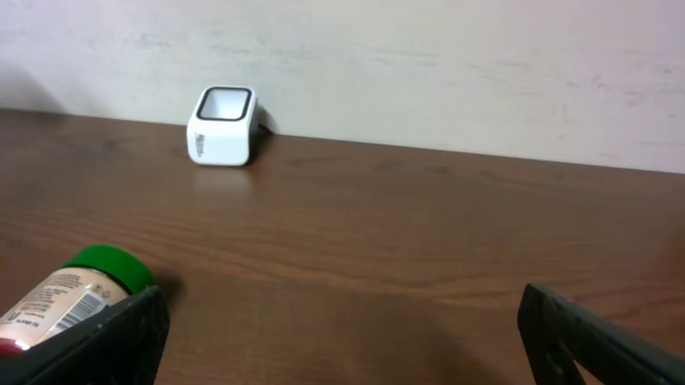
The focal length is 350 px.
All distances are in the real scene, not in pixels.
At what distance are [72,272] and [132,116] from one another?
0.507 m

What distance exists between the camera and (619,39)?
0.475 meters

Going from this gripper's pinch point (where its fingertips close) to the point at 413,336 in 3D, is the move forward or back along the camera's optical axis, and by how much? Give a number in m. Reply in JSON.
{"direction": "forward", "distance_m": 0.183}

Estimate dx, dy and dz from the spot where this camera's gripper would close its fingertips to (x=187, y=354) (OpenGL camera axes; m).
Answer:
(-0.112, -0.087, -0.161)

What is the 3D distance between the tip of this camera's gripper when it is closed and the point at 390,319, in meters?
0.214

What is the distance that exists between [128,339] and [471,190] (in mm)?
465

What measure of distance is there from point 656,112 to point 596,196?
0.575 ft

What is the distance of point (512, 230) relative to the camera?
1.330 feet

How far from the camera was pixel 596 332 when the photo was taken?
6.8cm

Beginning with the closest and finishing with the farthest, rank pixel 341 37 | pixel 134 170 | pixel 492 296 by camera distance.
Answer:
pixel 492 296 < pixel 134 170 < pixel 341 37

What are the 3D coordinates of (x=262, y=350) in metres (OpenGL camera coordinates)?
(-0.058, -0.121, -0.262)

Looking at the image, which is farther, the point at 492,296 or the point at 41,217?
the point at 41,217

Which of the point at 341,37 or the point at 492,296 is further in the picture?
the point at 341,37

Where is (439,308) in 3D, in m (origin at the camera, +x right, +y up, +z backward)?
(0.088, -0.103, -0.303)

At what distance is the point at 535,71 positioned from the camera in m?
0.509

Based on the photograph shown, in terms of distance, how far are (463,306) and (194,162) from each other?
16.28 inches

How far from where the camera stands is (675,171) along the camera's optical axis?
0.555 m

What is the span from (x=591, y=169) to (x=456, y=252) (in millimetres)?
348

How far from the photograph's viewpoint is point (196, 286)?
31.3 cm

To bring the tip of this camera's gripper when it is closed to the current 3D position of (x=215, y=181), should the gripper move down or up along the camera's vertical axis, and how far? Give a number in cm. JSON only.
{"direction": "up", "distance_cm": 4.8}

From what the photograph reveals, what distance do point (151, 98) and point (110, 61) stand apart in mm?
86

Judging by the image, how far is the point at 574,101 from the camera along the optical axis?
1.714 feet

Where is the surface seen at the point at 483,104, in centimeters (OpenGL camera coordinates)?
(22.6, 13.7, -54.4)

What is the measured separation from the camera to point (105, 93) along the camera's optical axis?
630 mm

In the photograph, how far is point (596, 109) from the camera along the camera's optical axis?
1.720 feet

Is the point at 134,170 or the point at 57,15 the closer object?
the point at 134,170

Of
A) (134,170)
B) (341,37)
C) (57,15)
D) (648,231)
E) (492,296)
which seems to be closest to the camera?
(492,296)
